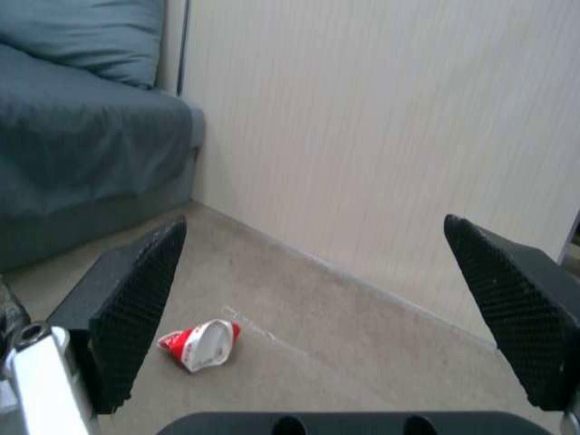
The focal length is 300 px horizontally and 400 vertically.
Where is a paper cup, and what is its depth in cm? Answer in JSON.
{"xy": [200, 344], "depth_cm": 55.2}
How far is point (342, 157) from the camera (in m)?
0.991
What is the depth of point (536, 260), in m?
0.087
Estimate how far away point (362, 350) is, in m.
0.751
